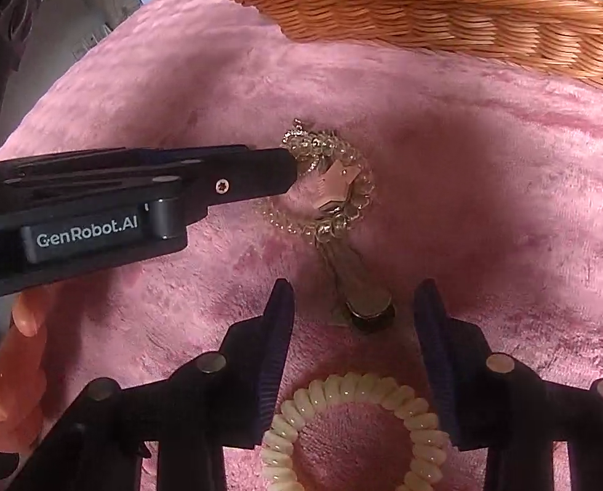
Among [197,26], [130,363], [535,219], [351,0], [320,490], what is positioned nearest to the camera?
[320,490]

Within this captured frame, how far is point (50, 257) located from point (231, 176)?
0.070 m

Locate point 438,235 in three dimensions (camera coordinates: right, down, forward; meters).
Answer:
(0.050, -0.003, 0.133)

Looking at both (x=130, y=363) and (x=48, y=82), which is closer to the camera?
(x=130, y=363)

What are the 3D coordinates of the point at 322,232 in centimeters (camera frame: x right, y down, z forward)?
(0.8, -0.5, 14.8)

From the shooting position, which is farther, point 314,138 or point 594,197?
point 314,138

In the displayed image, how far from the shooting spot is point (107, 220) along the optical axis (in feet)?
0.256

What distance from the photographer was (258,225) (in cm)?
16.0

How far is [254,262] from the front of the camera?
0.151 metres

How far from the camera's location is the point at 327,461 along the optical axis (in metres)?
0.105

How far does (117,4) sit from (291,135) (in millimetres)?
1666

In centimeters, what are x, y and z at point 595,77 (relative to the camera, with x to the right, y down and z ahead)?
(14.9, -8.4, 13.7)

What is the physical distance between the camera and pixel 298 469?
0.345 feet

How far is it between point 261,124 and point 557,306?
0.542 ft

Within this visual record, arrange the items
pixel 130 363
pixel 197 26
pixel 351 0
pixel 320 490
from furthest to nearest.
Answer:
pixel 197 26 → pixel 351 0 → pixel 130 363 → pixel 320 490

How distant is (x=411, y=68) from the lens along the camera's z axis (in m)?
0.186

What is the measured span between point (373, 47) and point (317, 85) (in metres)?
0.046

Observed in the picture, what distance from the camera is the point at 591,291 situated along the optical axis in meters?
0.102

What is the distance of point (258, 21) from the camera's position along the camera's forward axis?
0.896 ft

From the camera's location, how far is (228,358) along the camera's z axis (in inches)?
3.43

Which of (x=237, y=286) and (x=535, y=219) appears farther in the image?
(x=237, y=286)

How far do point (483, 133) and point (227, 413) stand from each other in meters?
0.148

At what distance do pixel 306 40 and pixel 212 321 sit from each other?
19.2 centimetres
